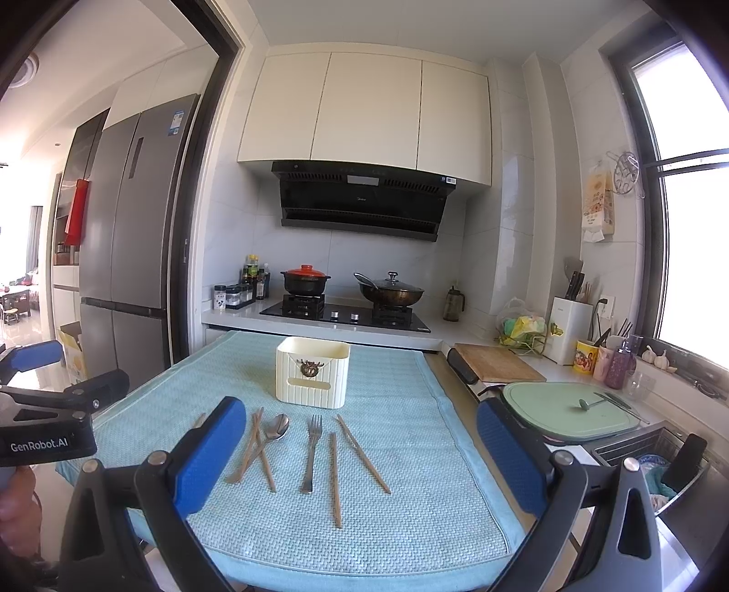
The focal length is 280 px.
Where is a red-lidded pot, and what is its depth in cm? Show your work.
Position in the image: (305, 280)
Edges: (284, 280), (325, 280)
Apparent size = 325 - 284 = 41 px
True size ≈ 20.2 cm
Distance from the camera = focal length * true size / apparent size = 280 * 20.2 / 41 = 138.0 cm
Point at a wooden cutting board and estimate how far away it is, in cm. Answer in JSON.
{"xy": [495, 364], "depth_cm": 75.7}
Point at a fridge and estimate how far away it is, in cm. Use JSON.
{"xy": [137, 188], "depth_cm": 92.1}
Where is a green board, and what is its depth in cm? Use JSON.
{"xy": [550, 408], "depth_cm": 49.4}
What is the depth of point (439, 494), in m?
0.36
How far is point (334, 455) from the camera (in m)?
0.44
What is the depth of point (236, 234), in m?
1.34
